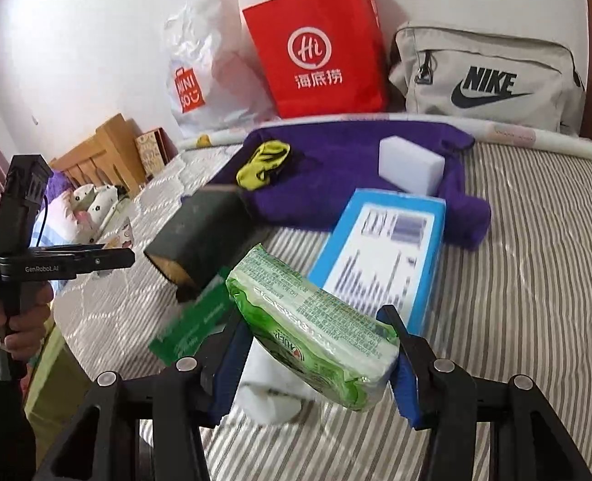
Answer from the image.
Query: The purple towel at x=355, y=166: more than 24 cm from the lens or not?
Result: yes
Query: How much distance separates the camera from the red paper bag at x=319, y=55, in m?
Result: The red paper bag at x=319, y=55 sits 0.431 m from the camera.
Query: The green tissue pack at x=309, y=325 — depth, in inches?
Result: The green tissue pack at x=309, y=325 lies at roughly 3.7 in from the camera.
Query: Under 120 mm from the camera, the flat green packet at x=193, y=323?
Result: no
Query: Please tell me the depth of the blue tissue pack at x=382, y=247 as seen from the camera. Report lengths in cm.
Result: The camera is separated from the blue tissue pack at x=382, y=247 by 20.5 cm.
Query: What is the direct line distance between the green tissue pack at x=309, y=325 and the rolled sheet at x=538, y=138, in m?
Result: The Euclidean distance from the green tissue pack at x=309, y=325 to the rolled sheet at x=538, y=138 measures 0.459 m.
